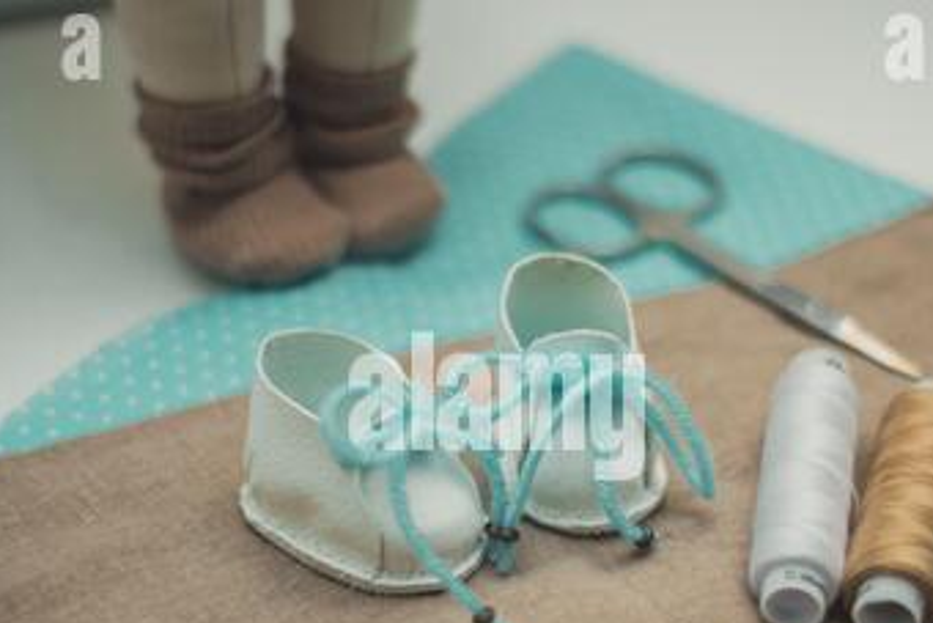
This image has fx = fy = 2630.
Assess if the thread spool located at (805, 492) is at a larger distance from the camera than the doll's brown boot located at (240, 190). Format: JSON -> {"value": false}
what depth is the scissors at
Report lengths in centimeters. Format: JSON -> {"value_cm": 58.9}
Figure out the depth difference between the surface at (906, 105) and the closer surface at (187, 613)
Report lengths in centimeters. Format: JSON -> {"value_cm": 19.3}
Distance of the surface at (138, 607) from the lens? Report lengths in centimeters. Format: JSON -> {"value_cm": 48.7}
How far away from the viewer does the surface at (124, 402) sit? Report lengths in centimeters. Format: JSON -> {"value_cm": 55.9}
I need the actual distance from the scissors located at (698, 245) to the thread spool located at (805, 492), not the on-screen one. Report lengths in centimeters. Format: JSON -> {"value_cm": 11.1}
